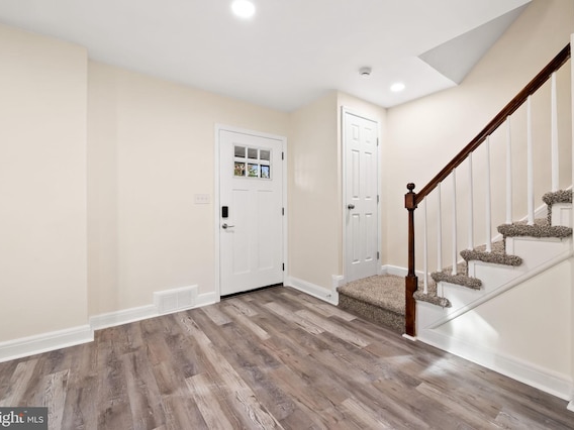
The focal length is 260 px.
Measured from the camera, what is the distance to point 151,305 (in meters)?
2.92

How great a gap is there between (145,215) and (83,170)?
27.0 inches

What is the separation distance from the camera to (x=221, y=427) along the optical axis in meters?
1.43

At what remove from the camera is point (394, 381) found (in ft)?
5.69

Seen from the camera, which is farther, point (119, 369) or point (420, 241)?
point (420, 241)

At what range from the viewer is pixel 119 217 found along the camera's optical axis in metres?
2.78

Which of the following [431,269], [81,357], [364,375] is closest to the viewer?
[364,375]

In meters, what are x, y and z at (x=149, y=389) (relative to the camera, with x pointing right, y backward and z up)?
(-0.89, -1.77, -1.14)

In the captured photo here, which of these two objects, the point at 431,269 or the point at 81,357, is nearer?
the point at 81,357

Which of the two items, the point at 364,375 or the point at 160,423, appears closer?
the point at 160,423

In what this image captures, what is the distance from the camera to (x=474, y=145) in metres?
1.91

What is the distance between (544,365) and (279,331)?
6.40 ft

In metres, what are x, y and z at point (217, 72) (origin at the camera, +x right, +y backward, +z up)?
(-0.72, -2.81, 1.51)

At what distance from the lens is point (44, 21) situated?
2.13 meters

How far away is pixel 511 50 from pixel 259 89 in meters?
2.68

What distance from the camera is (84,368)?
6.60 ft

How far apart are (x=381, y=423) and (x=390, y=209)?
2819 millimetres

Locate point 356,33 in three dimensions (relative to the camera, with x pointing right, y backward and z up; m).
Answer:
(0.58, -2.14, 1.50)

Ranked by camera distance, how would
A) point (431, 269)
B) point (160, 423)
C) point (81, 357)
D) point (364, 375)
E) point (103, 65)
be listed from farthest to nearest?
point (431, 269) → point (103, 65) → point (81, 357) → point (364, 375) → point (160, 423)

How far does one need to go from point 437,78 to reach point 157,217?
3474mm

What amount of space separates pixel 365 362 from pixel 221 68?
3.02 m

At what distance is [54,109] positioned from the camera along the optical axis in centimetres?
232

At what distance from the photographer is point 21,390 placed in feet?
5.91
